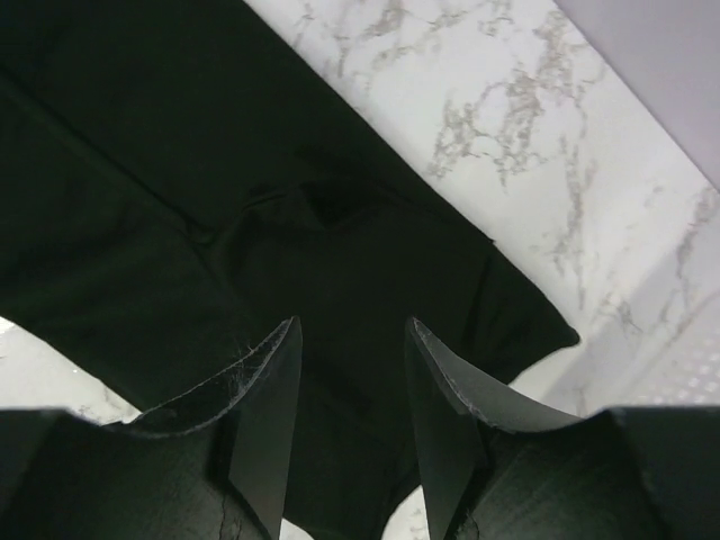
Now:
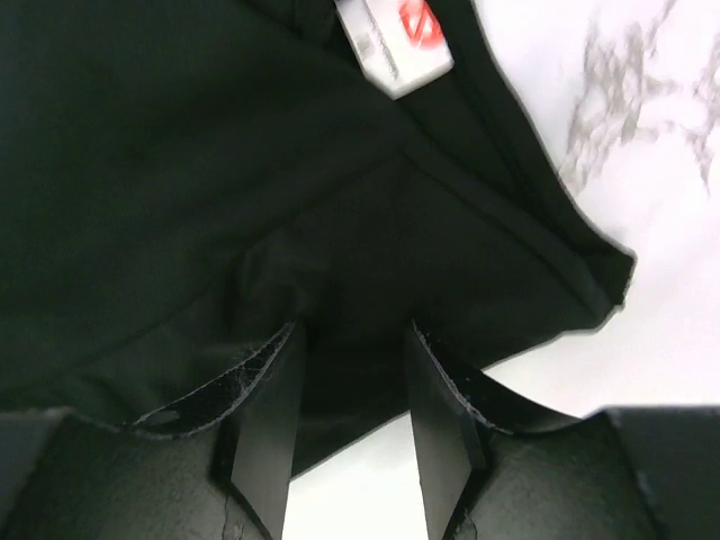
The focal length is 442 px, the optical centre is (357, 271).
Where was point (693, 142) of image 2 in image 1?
[497, 163]
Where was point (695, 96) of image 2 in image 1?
[497, 141]
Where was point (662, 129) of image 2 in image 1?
[482, 154]
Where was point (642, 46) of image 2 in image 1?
[471, 112]
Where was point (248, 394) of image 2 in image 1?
on the gripper
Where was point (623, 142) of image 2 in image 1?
[463, 157]
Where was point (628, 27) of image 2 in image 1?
[464, 102]
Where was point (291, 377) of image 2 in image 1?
on the gripper
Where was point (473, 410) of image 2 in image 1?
on the gripper
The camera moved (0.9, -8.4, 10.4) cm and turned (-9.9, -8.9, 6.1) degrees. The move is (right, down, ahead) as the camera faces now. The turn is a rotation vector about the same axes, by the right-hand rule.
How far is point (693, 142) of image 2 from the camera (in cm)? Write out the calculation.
Same point in image 1: (497, 163)
Lens distortion: small
Without the rotation = (497, 163) rotated by (9.9, 8.9, -6.1) degrees = (571, 47)
Shift in x = 571 - 693 = -122 px
Pixels from centre = 571 - 357 = 214 px
Depth = (focal length * move right - pixels from centre * move ahead) / shift = (442 * 0.9 - 214 * 10.4) / (-122) = (397.8 - 2225.6) / (-122) = -1827.8 / (-122) = 15.0 cm
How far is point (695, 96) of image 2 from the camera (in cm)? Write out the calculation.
Same point in image 1: (497, 141)
Lens distortion: small
Without the rotation = (497, 141) rotated by (9.9, 8.9, -6.1) degrees = (570, 20)
Shift in x = 570 - 695 = -125 px
Pixels from centre = 570 - 357 = 213 px
Depth = (focal length * move right - pixels from centre * move ahead) / shift = (442 * 0.9 - 213 * 10.4) / (-125) = (397.8 - 2215.2) / (-125) = -1817.4 / (-125) = 14.5 cm
